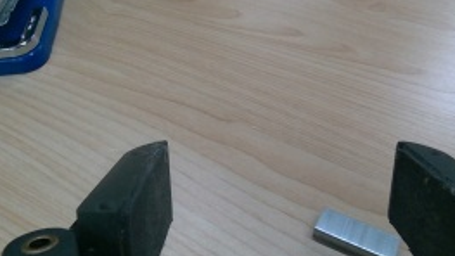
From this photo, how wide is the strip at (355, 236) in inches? I'd put it at 0.6 in.
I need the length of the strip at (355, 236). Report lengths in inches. Around 1.5 in, longest side.
